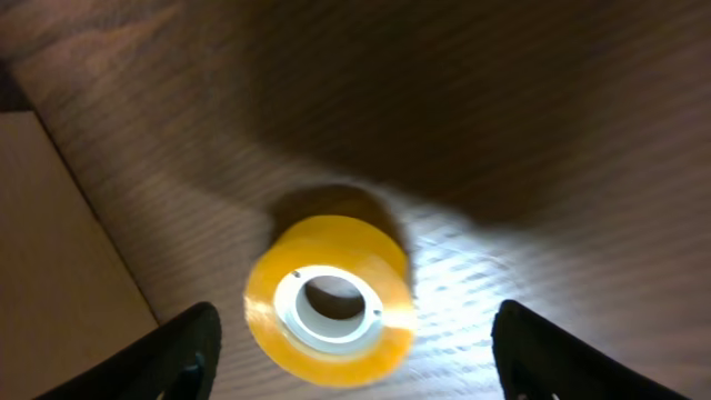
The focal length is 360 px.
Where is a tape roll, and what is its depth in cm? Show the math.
Pixel: (341, 353)
Edge pixels: (245, 315), (408, 290)
Apparent size = √((408 - 245)² + (315 - 290)²) = 165 px
Physical size ≈ 5.5 cm
Depth = focal length × physical size / apparent size = 360 × 5.5 / 165 = 12.0 cm
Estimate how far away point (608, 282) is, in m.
0.12
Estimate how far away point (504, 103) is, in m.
0.10
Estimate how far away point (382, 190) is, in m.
0.12
